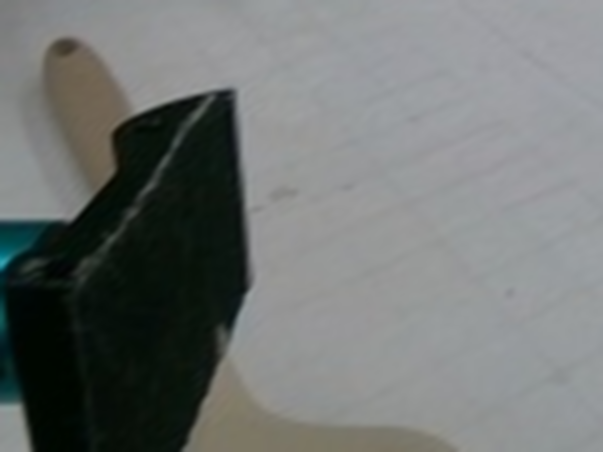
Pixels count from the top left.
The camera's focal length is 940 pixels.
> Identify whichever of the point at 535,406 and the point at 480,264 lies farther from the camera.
The point at 480,264
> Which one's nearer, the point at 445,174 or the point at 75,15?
The point at 445,174
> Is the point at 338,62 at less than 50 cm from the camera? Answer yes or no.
Yes
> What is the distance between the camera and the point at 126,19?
41 cm
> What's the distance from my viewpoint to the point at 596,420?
22 cm
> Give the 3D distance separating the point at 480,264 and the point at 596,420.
6 cm
